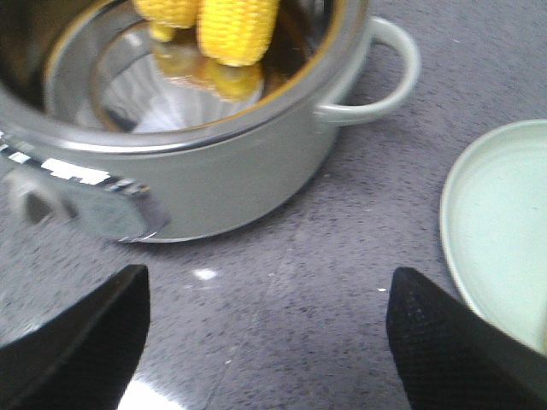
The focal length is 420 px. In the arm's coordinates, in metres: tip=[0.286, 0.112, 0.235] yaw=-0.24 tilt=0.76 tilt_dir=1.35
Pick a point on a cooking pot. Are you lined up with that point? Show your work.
Cooking pot: at (126, 179)
Going straight down, the gripper lands at: (270, 338)
Gap right in the picture ~ -0.071 m
Gap up in the picture ~ 0.064 m
Picture right, in the arm's axes = (cos(yaw), sin(yaw)) = (cos(-0.24), sin(-0.24)) = (0.971, -0.238)
Picture up, in the arm's axes = (-sin(yaw), cos(yaw)) = (0.238, 0.971)
Move = gap right * picture right + gap up * picture up = -0.071 * (0.971, -0.238) + 0.064 * (0.238, 0.971) = (-0.054, 0.079) m
Goal = tip + move = (0.286, 0.112) + (-0.054, 0.079) = (0.232, 0.191) m
Distance to move = sqrt((-0.054)**2 + 0.079**2) = 0.096 m
Lined up (within 0.02 m)? 0.096 >= 0.02, so no
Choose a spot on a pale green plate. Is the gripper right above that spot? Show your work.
Pale green plate: at (494, 194)
Going straight down, the gripper lands at: (270, 338)
Gap right in the picture ~ 0.171 m
Gap up in the picture ~ 0.109 m
Picture right, in the arm's axes = (cos(yaw), sin(yaw)) = (cos(-0.24), sin(-0.24)) = (0.971, -0.238)
Picture up, in the arm's axes = (-sin(yaw), cos(yaw)) = (0.238, 0.971)
Move = gap right * picture right + gap up * picture up = 0.171 * (0.971, -0.238) + 0.109 * (0.238, 0.971) = (0.192, 0.065) m
Goal = tip + move = (0.286, 0.112) + (0.192, 0.065) = (0.478, 0.177) m
Distance to move = sqrt(0.192**2 + 0.065**2) = 0.203 m
Lined up (within 0.02 m)? 0.203 >= 0.02, so no
